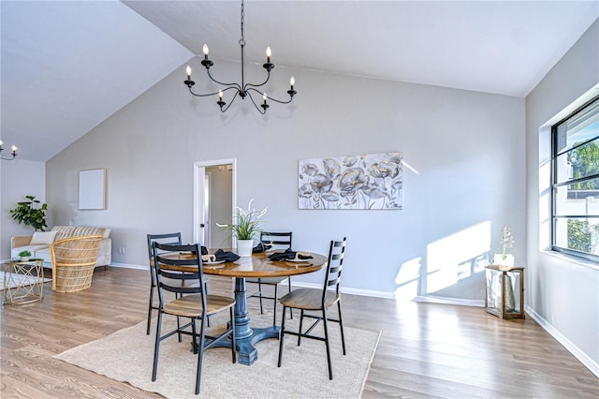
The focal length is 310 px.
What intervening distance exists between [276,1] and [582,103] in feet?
9.11

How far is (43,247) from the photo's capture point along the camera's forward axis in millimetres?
5820

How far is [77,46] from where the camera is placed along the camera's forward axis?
4.68m

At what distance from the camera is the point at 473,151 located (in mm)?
3740

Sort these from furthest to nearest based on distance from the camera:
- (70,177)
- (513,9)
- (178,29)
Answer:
1. (70,177)
2. (178,29)
3. (513,9)

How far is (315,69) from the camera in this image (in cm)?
451

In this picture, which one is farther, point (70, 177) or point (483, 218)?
point (70, 177)

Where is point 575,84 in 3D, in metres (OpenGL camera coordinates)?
(2.20, 0.92, -2.48)

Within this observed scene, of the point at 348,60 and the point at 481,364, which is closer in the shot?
the point at 481,364

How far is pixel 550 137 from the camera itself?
10.4ft

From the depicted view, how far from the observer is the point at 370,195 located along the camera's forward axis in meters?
4.19

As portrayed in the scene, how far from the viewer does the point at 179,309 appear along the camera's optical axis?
216cm

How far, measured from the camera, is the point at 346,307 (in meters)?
3.71

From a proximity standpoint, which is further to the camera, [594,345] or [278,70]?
[278,70]

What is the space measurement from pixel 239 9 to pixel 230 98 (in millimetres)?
1997

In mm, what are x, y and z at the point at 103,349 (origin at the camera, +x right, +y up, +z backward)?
(-1625, -1245, -2570)

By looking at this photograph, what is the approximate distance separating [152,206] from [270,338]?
429 cm

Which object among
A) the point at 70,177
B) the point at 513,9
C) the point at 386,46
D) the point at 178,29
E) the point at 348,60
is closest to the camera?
the point at 513,9

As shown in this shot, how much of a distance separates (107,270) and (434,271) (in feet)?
18.9

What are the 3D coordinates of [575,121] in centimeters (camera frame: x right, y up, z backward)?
(248, 70, -279)

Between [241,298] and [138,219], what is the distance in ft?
14.6

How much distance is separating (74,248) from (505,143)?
5.76 metres

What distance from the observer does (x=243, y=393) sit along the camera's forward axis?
197 cm
